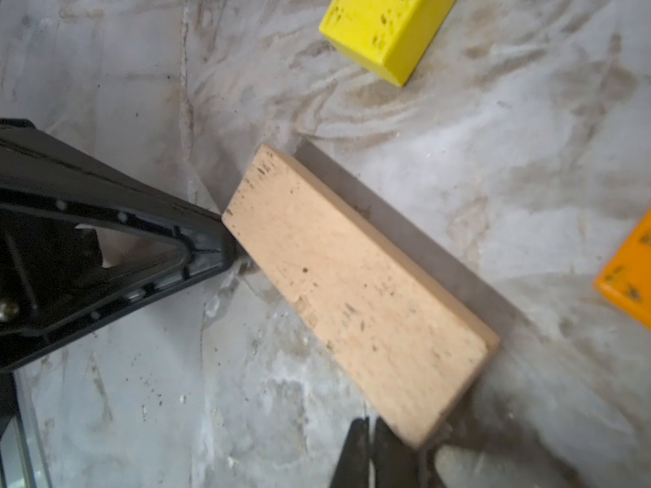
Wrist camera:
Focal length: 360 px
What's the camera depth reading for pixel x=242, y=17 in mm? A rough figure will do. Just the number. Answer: 158
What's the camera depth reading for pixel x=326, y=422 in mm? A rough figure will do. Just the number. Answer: 109
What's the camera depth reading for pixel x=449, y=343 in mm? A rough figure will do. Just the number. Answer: 76
